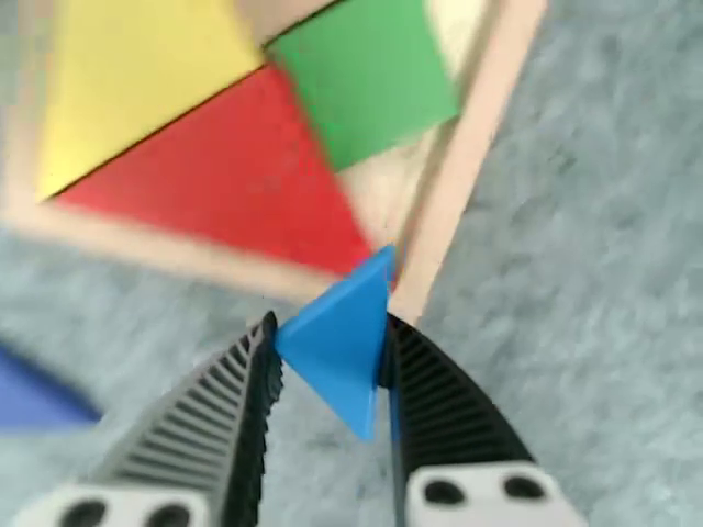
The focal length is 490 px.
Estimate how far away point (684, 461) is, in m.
0.178
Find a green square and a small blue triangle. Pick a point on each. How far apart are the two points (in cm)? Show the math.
Green square: pixel (365, 65), depth ~ 12.3 cm
Small blue triangle: pixel (333, 340), depth ~ 11.4 cm
Offset in the image plane ~ 6.7 cm
Depth offset = 12.3 - 11.4 = 0.9 cm
Straight-line distance = sqrt(offset in the image plane**2 + depth offset**2) = sqrt(6.7**2 + 0.9**2) = 6.8 cm
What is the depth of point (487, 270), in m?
0.153
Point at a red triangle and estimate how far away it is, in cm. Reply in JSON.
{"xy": [235, 175], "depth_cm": 13.4}
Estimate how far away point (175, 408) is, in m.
0.092
